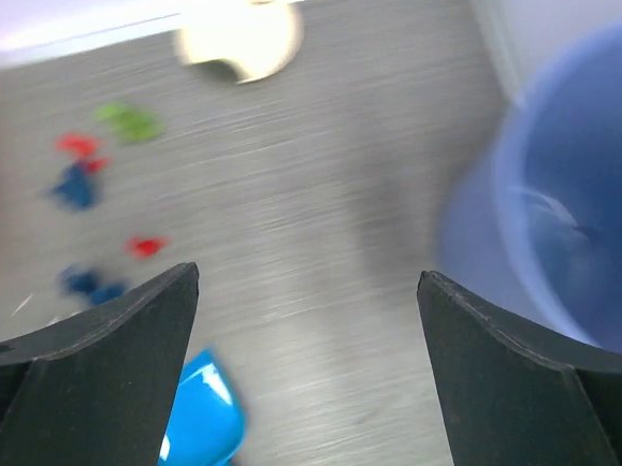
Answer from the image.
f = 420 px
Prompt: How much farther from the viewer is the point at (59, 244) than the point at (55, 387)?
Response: about 464 mm

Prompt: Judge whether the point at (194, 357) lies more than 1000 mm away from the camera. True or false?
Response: false

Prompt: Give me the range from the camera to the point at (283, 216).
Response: about 533 mm

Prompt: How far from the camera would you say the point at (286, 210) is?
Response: about 534 mm

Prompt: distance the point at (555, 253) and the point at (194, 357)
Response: about 458 mm

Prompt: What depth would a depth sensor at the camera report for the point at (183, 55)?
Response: about 575 mm

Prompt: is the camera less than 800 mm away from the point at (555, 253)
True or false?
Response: true

